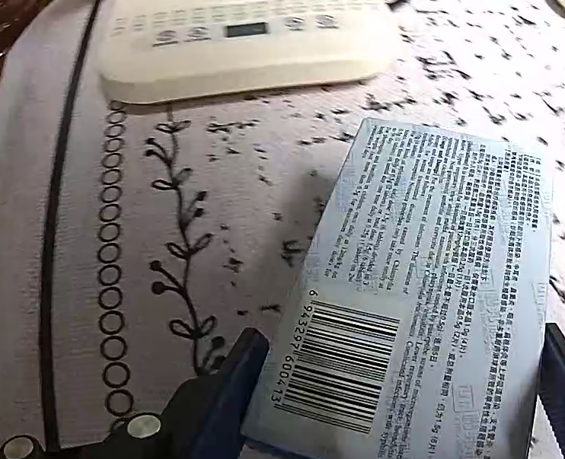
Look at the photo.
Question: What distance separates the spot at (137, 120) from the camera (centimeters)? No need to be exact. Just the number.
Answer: 24

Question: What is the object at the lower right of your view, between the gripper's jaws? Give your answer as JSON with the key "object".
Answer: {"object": "a box with printed text"}

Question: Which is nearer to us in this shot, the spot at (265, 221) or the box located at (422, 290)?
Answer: box located at (422, 290)

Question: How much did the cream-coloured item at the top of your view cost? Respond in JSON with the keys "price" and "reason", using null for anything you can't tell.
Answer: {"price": null, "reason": "The photo doesn't show what it cost."}

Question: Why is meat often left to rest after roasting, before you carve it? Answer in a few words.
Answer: So it keeps its juices

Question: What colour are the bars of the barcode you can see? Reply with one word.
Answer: Black

